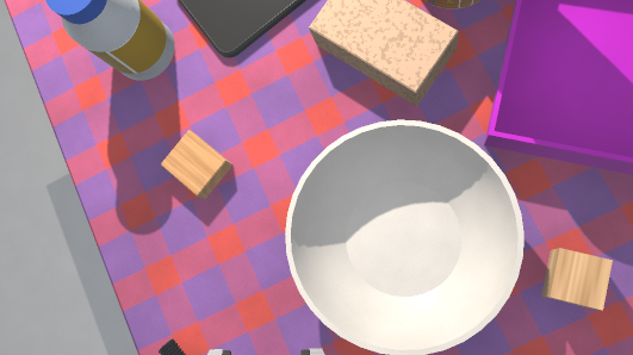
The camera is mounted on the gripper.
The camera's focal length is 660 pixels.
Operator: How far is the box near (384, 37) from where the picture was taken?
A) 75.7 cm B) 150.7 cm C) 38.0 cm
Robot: C
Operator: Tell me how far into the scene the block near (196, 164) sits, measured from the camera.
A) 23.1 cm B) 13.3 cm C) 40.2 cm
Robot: C
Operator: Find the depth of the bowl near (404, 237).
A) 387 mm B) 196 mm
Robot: A
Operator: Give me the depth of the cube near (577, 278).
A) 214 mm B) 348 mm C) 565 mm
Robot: B
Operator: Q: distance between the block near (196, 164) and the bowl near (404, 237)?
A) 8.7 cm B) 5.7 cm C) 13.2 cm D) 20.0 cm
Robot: C
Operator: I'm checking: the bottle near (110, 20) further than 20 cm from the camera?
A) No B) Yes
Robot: B
